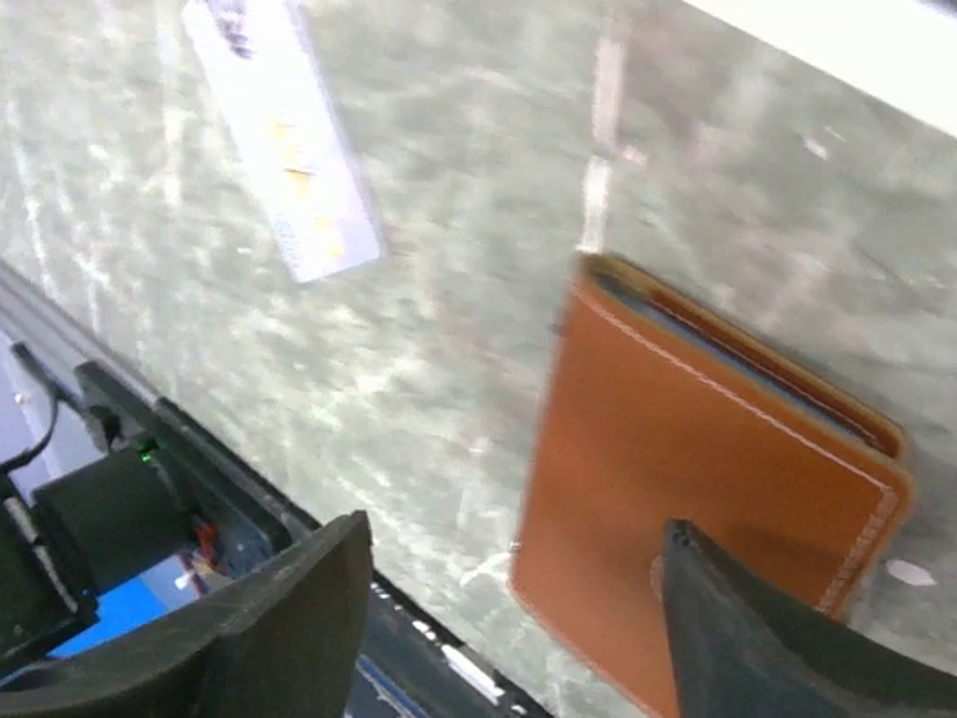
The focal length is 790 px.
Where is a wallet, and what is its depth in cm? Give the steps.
Location: (695, 430)
Opposite edges: (541, 428), (844, 613)
Size in pixels = sqrt((844 - 541)^2 + (613 - 428)^2) = 355 px
Actual size ≈ 7.5 cm
Distance = focal length * actual size / size in pixels = 790 * 7.5 / 355 = 16.7 cm
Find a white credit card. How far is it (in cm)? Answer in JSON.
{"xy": [299, 207], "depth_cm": 23.9}
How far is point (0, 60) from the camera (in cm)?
35.5
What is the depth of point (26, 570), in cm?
34.4
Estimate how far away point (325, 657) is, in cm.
11.6
